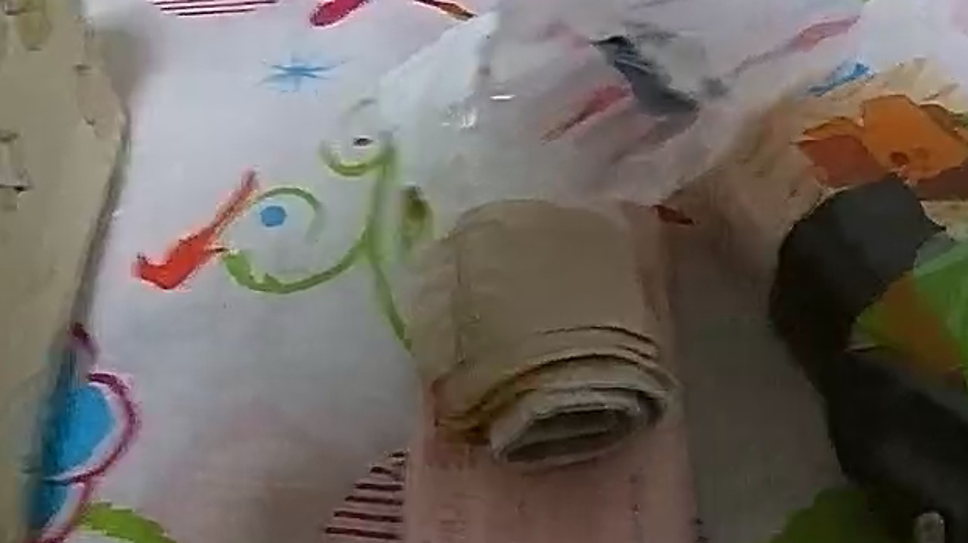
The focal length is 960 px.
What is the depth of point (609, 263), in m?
0.131
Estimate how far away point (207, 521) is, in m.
0.136
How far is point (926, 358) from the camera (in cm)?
12.2
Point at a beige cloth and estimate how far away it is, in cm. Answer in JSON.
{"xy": [536, 339], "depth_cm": 12.3}
